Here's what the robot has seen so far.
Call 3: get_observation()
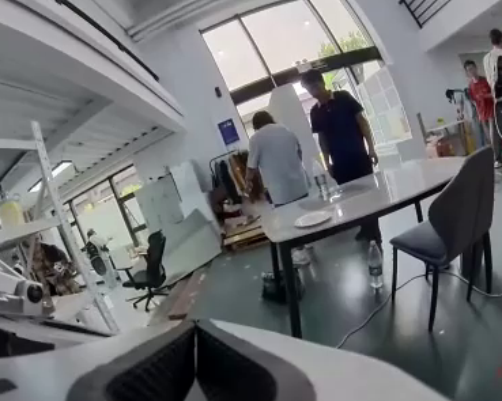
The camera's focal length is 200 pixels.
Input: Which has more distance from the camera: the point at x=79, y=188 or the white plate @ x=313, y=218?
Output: The point at x=79, y=188 is the farther one.
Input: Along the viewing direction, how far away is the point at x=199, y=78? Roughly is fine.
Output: Close to 376 centimetres.
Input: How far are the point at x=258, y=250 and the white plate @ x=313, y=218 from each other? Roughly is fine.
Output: They're about 207 centimetres apart.
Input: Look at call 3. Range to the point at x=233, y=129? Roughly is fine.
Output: About 387 centimetres.
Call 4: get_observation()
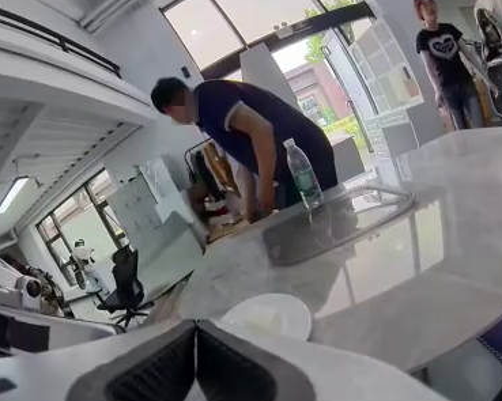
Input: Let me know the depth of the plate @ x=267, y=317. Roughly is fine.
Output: 28 centimetres or so.
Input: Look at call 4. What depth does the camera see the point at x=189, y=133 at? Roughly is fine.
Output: Roughly 320 centimetres.
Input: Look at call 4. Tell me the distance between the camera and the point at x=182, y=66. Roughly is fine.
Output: 303 centimetres or so.
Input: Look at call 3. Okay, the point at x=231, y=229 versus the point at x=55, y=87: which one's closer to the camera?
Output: The point at x=55, y=87 sits closer.
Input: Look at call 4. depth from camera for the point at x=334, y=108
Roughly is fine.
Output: The depth is 390 centimetres.
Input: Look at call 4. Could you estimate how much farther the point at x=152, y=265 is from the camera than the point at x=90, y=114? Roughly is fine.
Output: Around 67 centimetres deeper.
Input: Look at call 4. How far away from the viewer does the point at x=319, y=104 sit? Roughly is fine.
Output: About 387 centimetres.
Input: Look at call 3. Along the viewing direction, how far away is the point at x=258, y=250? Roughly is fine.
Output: Depth: 283 centimetres.
